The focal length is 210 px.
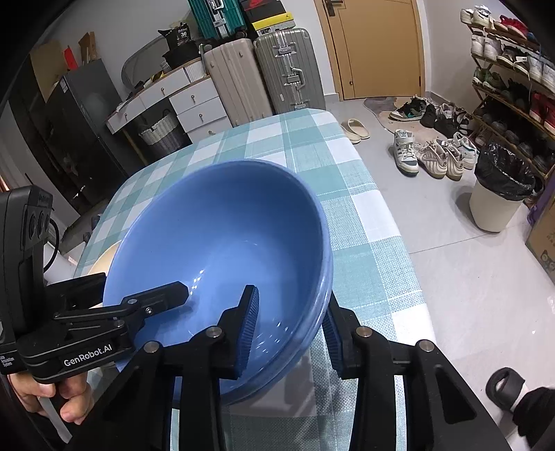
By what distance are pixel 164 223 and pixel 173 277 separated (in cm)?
4.9

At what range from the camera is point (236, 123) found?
129.3 centimetres

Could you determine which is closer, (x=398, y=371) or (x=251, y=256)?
(x=398, y=371)

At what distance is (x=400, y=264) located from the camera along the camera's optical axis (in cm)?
18.0

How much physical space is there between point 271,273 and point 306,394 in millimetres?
105

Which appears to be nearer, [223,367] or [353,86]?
[223,367]

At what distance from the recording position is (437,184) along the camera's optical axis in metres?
0.780

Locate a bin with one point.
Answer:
(500, 198)

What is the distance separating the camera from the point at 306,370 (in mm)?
148

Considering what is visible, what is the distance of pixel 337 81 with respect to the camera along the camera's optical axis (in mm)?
1430

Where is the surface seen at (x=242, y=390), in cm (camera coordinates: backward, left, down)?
(-7.0, 1.9, 6.2)

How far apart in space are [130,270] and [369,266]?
0.215m

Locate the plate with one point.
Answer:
(103, 257)

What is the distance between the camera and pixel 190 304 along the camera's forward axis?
0.169m

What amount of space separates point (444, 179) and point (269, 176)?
1.018 metres

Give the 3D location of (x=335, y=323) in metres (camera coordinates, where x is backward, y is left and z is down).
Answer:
(-0.084, -0.020, 0.036)

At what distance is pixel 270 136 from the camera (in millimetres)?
401

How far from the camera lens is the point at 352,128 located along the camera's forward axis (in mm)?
1148

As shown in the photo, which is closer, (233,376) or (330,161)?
(233,376)
